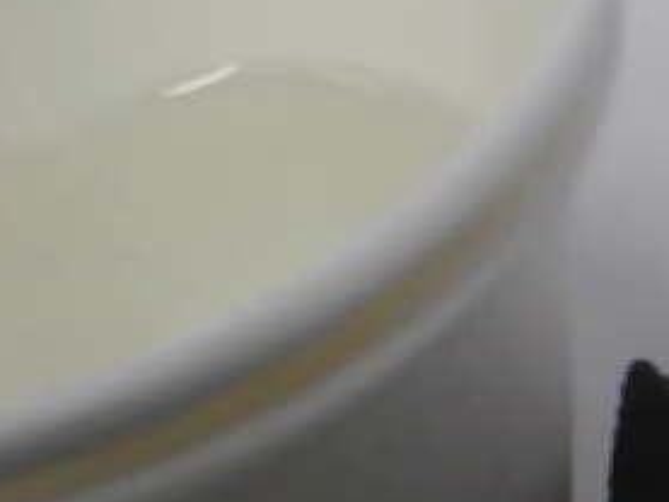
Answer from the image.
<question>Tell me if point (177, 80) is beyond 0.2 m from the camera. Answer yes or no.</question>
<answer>no</answer>
